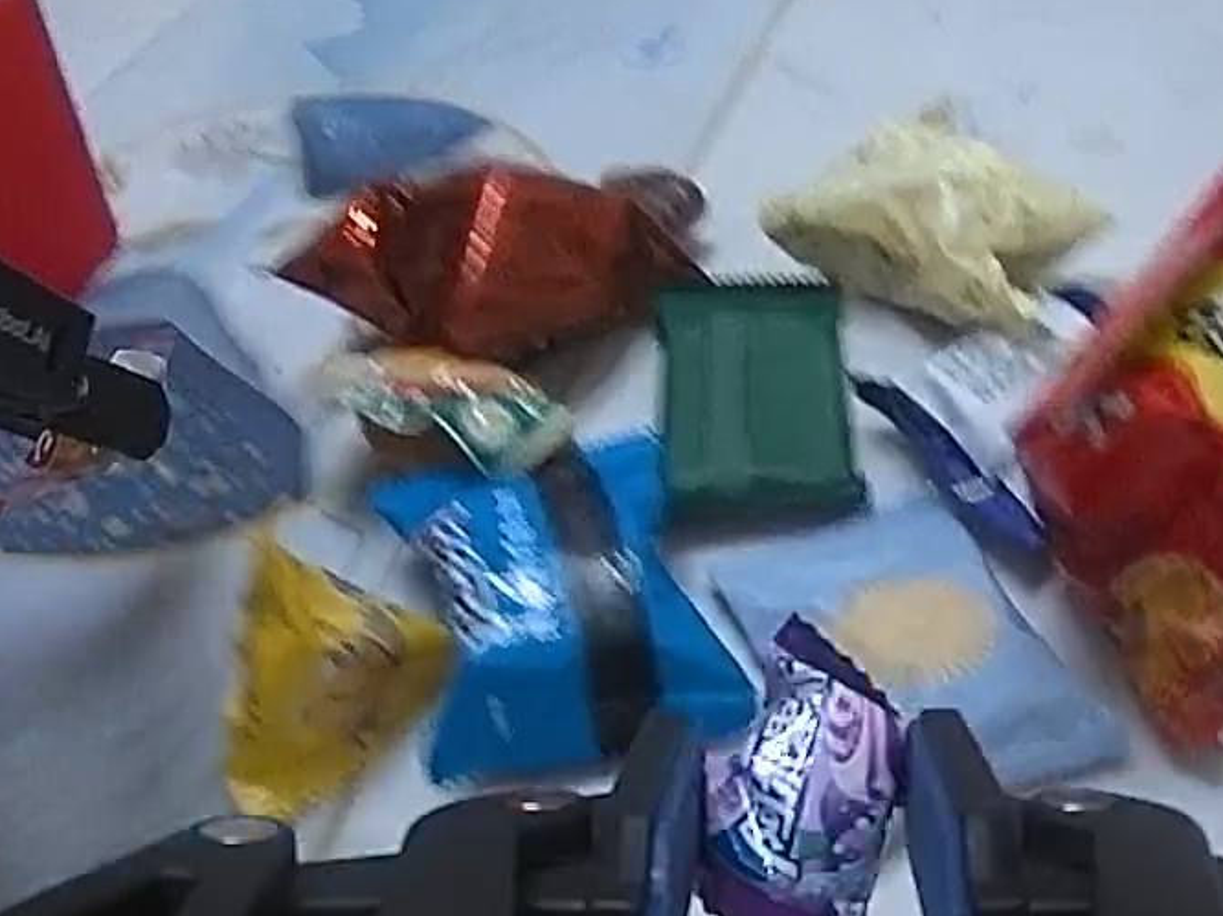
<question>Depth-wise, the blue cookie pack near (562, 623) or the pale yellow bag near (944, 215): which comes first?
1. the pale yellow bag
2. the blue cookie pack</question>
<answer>2.</answer>
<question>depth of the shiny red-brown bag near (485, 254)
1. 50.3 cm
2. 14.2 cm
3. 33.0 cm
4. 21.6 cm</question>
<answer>3.</answer>
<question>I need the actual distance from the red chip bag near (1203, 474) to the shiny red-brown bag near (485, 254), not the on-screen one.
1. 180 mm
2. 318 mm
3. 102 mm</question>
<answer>1.</answer>
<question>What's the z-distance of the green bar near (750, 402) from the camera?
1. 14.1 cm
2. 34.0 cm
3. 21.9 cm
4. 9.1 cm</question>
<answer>2.</answer>
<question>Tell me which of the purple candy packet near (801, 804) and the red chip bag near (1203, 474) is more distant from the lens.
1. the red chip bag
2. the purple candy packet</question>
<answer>1.</answer>
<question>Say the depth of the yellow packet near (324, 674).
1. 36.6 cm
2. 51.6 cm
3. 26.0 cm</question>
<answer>3.</answer>
